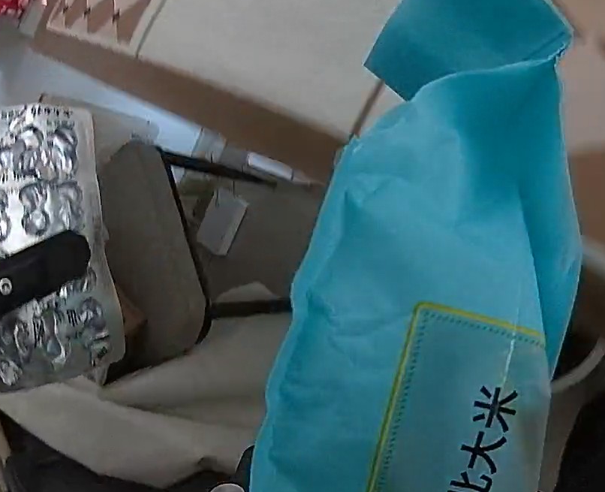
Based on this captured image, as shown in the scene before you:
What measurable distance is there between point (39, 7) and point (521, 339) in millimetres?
714

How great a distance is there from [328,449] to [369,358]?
0.051 feet

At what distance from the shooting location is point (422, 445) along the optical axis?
0.207 ft

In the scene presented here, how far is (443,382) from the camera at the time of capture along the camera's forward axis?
0.211ft

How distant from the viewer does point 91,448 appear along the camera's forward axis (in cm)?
60.0

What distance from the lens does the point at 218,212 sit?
127.8 centimetres

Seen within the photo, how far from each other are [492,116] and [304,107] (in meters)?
0.154

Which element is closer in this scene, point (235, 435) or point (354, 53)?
point (354, 53)

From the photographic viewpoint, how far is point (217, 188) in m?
1.279

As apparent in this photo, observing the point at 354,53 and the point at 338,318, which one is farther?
the point at 354,53

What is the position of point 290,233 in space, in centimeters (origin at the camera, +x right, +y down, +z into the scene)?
(-3.1, -3.0, 115.8)

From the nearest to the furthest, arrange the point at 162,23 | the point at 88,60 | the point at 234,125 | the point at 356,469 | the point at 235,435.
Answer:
the point at 356,469
the point at 234,125
the point at 162,23
the point at 88,60
the point at 235,435

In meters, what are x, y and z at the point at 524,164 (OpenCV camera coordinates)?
(0.038, -0.015, 0.073)

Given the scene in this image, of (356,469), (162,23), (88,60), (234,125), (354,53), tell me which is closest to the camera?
(356,469)

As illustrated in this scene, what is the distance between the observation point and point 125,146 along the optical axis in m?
0.827

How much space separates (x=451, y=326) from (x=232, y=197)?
1.187m

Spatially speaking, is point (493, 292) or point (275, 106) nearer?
point (493, 292)

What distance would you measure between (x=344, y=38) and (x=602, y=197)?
137 mm

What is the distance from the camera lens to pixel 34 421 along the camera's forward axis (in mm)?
580

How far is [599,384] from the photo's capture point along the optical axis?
0.681 meters

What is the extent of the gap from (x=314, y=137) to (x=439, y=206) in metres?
0.150

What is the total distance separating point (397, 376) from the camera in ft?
0.216

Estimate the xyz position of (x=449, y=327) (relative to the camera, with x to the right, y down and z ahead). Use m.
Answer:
(0.022, 0.012, 0.066)
